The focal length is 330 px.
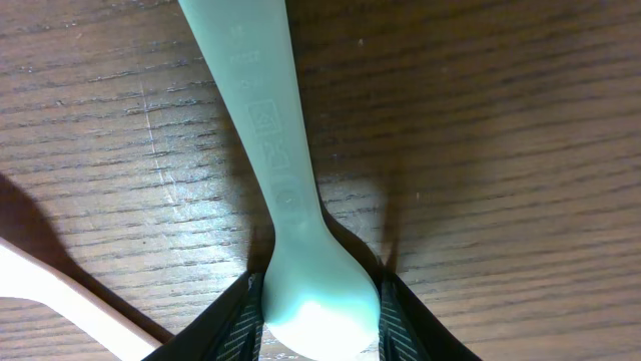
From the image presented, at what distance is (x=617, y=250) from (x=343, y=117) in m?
0.09

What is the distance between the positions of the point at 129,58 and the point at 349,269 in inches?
2.78

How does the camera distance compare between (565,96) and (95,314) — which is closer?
(565,96)

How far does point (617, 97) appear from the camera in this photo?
68mm

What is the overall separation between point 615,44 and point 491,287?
67mm

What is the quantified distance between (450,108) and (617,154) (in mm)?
42

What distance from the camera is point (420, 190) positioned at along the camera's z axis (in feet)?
0.26

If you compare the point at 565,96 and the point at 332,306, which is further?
the point at 332,306

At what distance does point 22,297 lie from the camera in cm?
9.0

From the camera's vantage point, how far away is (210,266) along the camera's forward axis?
0.09 metres

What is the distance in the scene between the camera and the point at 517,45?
6.3cm

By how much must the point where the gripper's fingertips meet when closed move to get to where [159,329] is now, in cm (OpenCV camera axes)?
(-5.2, 1.4, 1.1)

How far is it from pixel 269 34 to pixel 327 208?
4.2 cm

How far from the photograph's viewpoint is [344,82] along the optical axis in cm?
6.7

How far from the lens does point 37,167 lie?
0.253 feet

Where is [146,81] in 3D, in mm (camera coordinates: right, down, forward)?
(-35, -20, 67)

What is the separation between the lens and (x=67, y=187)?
80 millimetres

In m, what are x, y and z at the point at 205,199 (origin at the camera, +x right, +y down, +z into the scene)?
(-0.028, 0.005, 0.081)

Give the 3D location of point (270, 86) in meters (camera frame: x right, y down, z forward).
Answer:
(-0.010, -0.019, 0.067)

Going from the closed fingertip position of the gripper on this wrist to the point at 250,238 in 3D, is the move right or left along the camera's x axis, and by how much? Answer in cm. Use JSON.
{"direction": "left", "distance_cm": 1.8}

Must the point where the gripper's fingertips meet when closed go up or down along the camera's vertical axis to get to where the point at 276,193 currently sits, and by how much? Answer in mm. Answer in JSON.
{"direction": "up", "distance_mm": 32}

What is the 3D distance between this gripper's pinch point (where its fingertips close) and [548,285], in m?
0.07

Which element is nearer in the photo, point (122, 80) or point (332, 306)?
point (122, 80)

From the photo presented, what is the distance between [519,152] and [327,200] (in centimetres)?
4.6

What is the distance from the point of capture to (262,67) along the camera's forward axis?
6.5 centimetres
